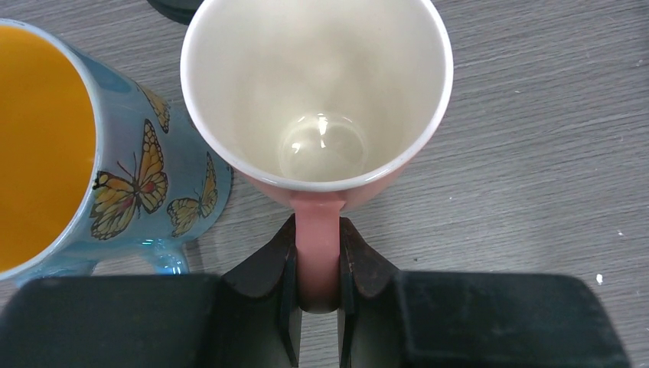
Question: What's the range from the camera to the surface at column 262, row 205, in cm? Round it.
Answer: 21 cm, roughly.

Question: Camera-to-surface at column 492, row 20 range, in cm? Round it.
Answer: Depth: 21 cm.

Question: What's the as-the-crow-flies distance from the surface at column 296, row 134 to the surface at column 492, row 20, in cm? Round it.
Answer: ~15 cm

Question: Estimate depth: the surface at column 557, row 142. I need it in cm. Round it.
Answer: That's 20 cm.

